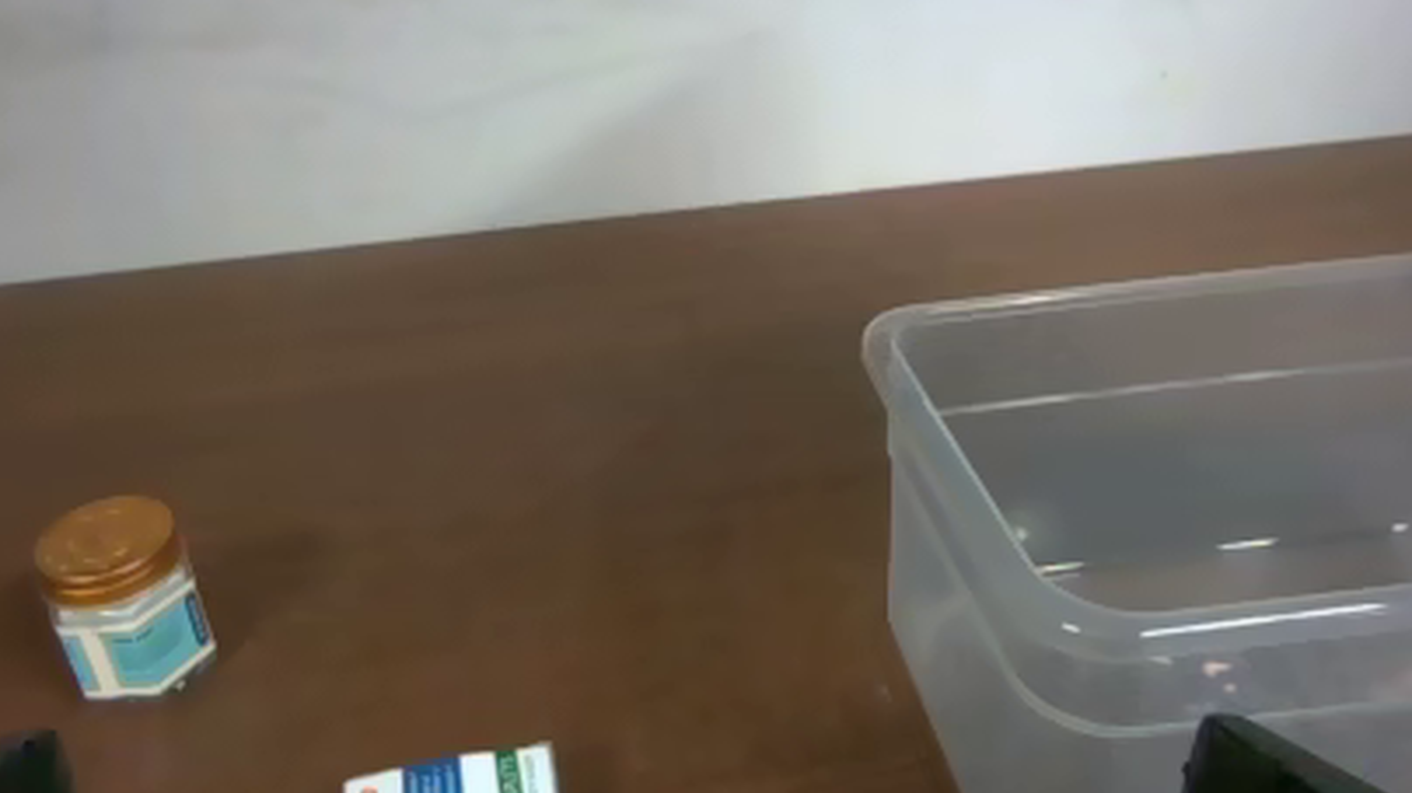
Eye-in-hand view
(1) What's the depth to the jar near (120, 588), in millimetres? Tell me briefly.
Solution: The jar near (120, 588) sits 317 mm from the camera.
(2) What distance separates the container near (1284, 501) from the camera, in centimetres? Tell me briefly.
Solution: The container near (1284, 501) has a depth from the camera of 34.5 cm.
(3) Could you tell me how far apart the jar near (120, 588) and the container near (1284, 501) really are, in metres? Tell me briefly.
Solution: The jar near (120, 588) and the container near (1284, 501) sit about 0.344 m from each other.
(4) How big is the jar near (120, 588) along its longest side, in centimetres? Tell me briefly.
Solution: Taking its longest dimension, the jar near (120, 588) measures about 5.9 cm.
